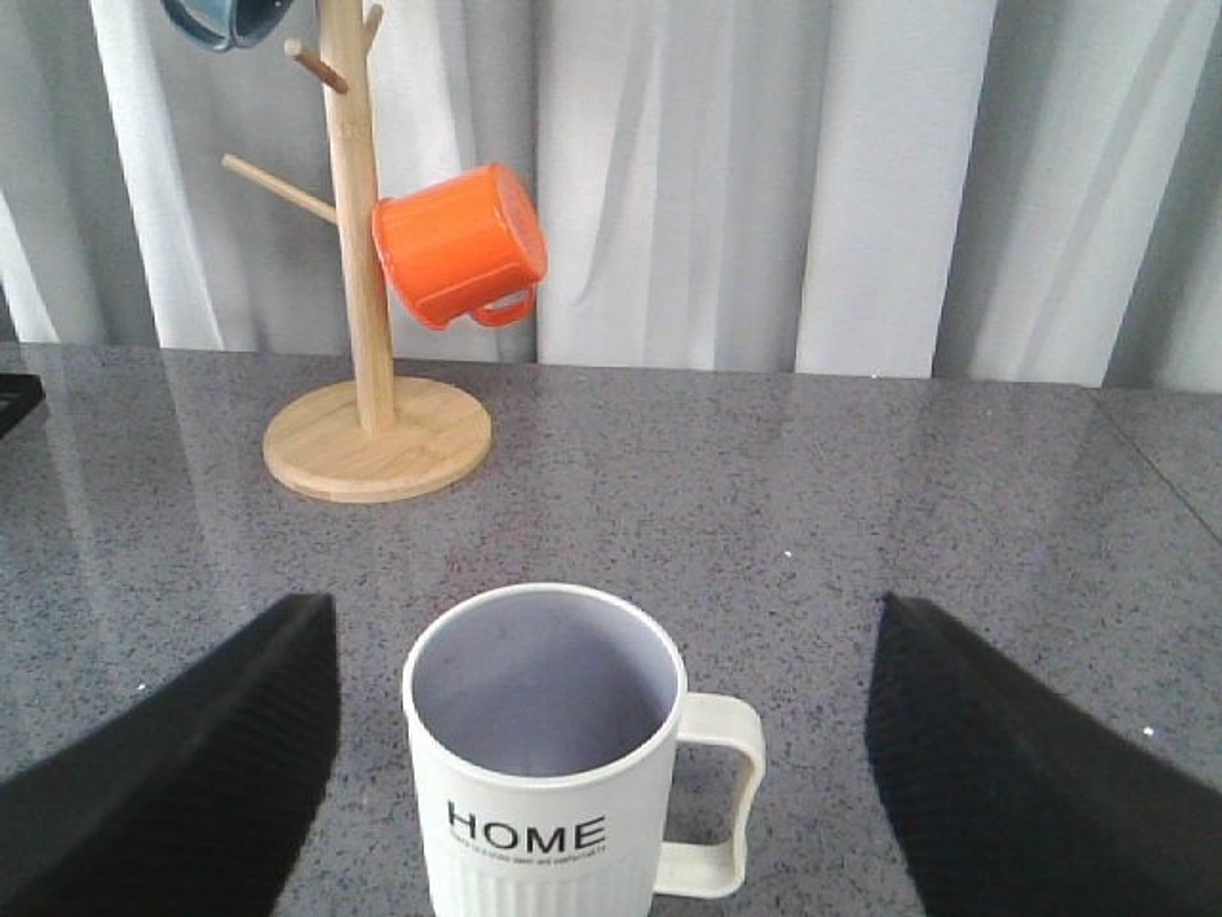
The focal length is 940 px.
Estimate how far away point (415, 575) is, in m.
0.46
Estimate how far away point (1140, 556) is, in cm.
49.6
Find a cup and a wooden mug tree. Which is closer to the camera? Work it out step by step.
Cup: at (548, 707), depth ≈ 33.1 cm
Wooden mug tree: at (375, 438), depth ≈ 55.1 cm
Compare the depths: 33.1 < 55.1
Closer to the camera: cup
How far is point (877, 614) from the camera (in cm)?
44.9
